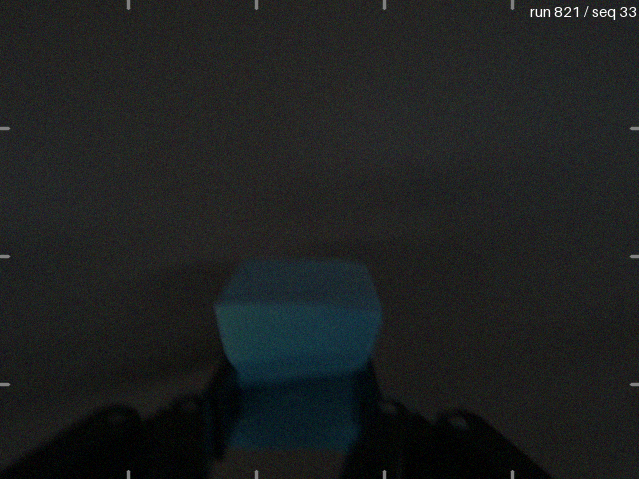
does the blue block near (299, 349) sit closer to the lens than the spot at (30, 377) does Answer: Yep.
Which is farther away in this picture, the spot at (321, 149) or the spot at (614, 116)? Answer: The spot at (614, 116).
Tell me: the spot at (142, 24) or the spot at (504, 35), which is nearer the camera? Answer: The spot at (142, 24).
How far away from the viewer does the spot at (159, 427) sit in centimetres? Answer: Around 11.3 cm.
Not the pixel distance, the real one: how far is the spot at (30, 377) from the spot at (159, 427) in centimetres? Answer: Around 18.8 cm.
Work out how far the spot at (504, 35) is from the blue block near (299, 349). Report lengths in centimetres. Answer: Around 28.6 cm.
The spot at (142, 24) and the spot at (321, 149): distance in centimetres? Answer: Around 13.2 cm.
